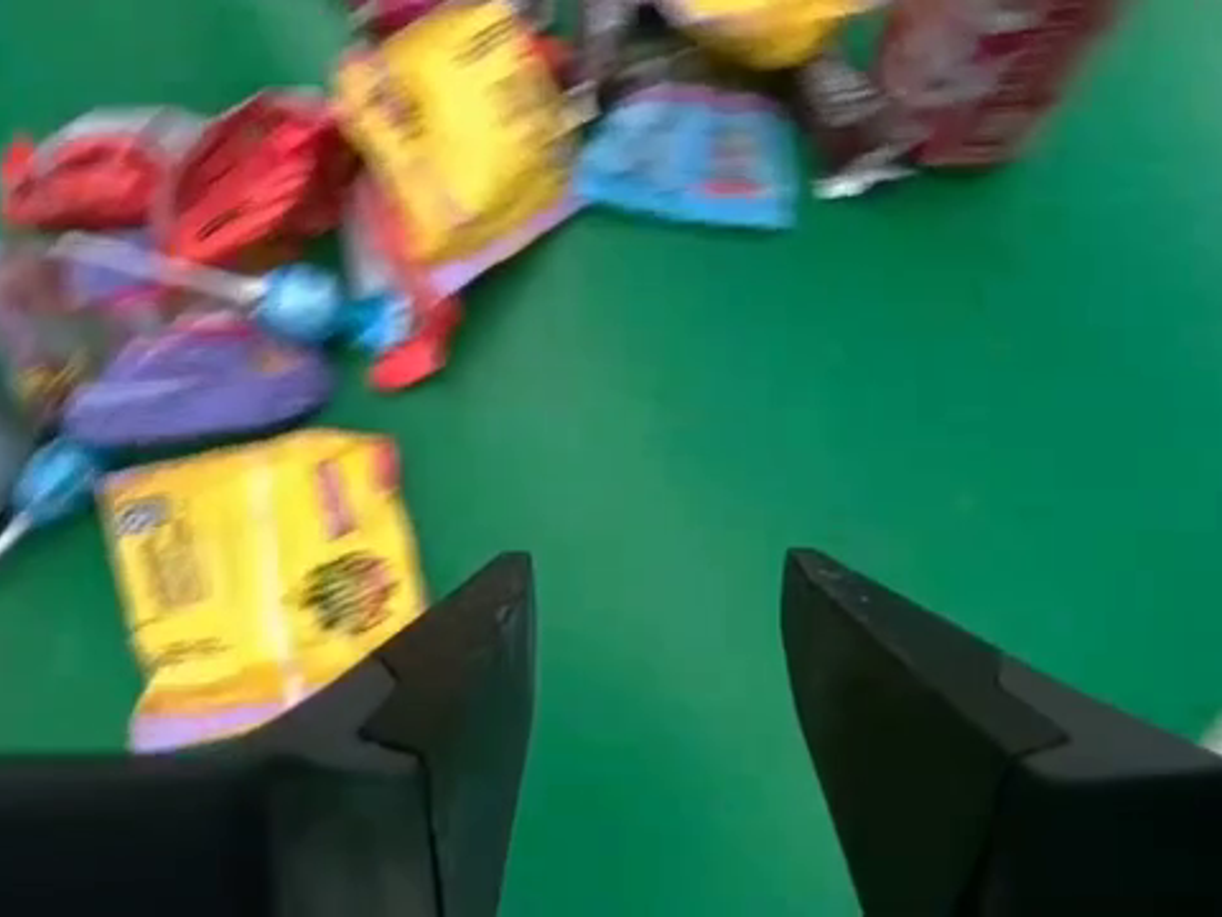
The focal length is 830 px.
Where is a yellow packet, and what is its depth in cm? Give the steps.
Position in the image: (258, 531)
Edges: (125, 613), (414, 552)
Apparent size = √((414 − 125)² + (613 − 552)²) = 295 px
True size ≈ 7.8 cm
Distance = focal length × true size / apparent size = 830 × 7.8 / 295 = 21.9 cm
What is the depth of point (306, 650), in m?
0.22
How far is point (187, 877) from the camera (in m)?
0.04
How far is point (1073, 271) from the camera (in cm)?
27.0
